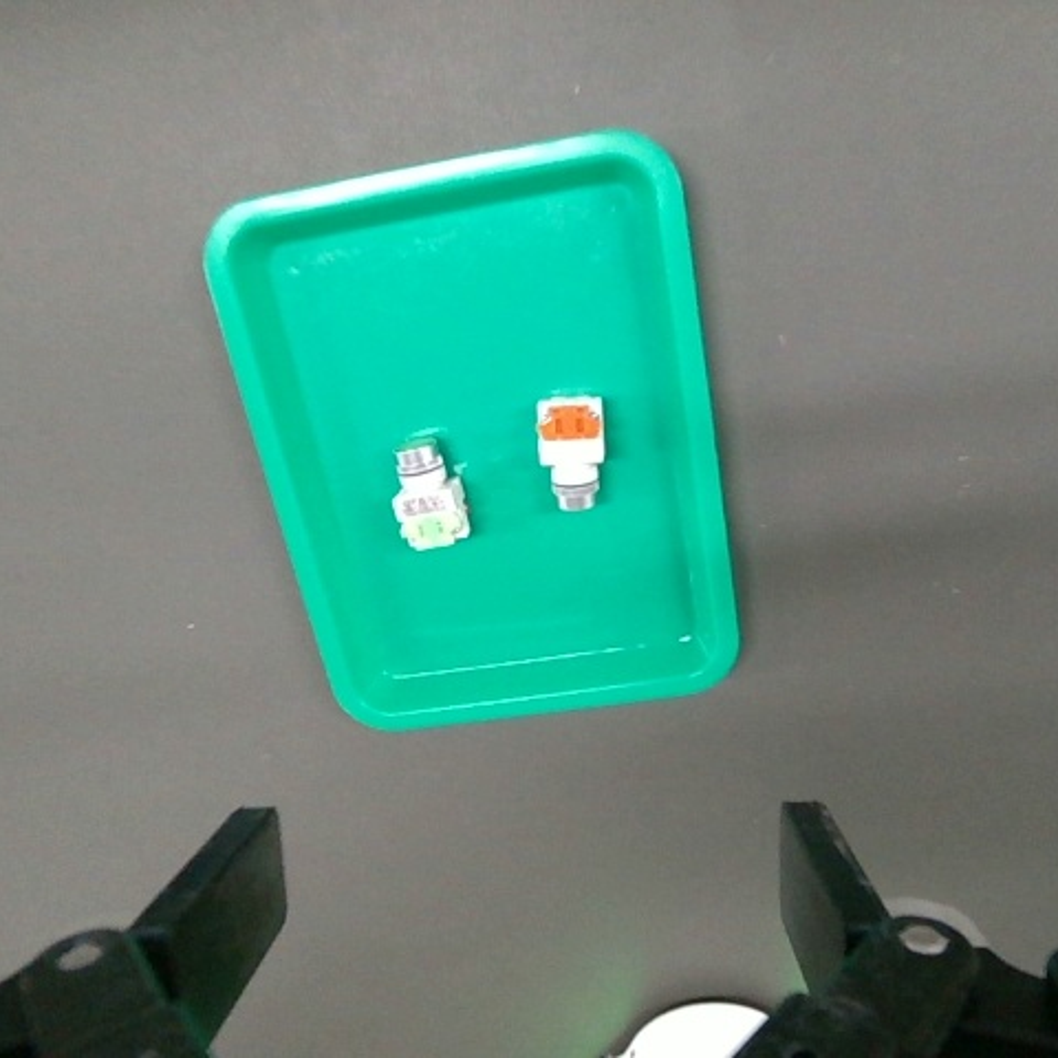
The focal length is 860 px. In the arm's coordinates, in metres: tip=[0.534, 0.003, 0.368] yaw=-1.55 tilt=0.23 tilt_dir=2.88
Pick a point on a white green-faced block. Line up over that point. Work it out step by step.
White green-faced block: at (430, 503)
Spot straight below the gripper: (610, 450)
Error right in the image ≈ -0.106 m
Error up in the image ≈ -0.024 m
Image right, in the arm's axes = (cos(yaw), sin(yaw)) = (cos(-1.55), sin(-1.55)) = (0.021, -1.000)
Image up, in the arm's axes = (-sin(yaw), cos(yaw)) = (1.000, 0.021)
Move = error right × image right + error up × image up = -0.106 × (0.021, -1.000) + (-0.024) × (1.000, 0.021) = (-0.026, 0.105) m
Target = tip + move = (0.534, 0.003) + (-0.026, 0.105) = (0.508, 0.108) m
Length of the move = √((-0.026)² + 0.105²) = 0.108 m
Already lined up (within 0.02 m)? 0.108 ≥ 0.02, so no
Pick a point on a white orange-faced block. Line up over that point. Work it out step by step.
White orange-faced block: at (569, 441)
Spot straight below the gripper: (610, 450)
Error right in the image ≈ -0.022 m
Error up in the image ≈ 0.012 m
Image right, in the arm's axes = (cos(yaw), sin(yaw)) = (cos(-1.55), sin(-1.55)) = (0.021, -1.000)
Image up, in the arm's axes = (-sin(yaw), cos(yaw)) = (1.000, 0.021)
Move = error right × image right + error up × image up = -0.022 × (0.021, -1.000) + 0.012 × (1.000, 0.021) = (0.012, 0.022) m
Target = tip + move = (0.534, 0.003) + (0.012, 0.022) = (0.546, 0.025) m
Length of the move = √(0.012² + 0.022²) = 0.025 m
Already lined up (within 0.02 m)? 0.025 ≥ 0.02, so no
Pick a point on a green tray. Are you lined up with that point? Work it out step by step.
Green tray: at (538, 287)
Spot straight below the gripper: (610, 450)
Error right in the image ≈ -0.039 m
Error up in the image ≈ 0.097 m
Image right, in the arm's axes = (cos(yaw), sin(yaw)) = (cos(-1.55), sin(-1.55)) = (0.021, -1.000)
Image up, in the arm's axes = (-sin(yaw), cos(yaw)) = (1.000, 0.021)
Move = error right × image right + error up × image up = -0.039 × (0.021, -1.000) + 0.097 × (1.000, 0.021) = (0.096, 0.041) m
Target = tip + move = (0.534, 0.003) + (0.096, 0.041) = (0.630, 0.044) m
Length of the move = √(0.096² + 0.041²) = 0.104 m
Lined up (within 0.02 m)? 0.104 ≥ 0.02, so no
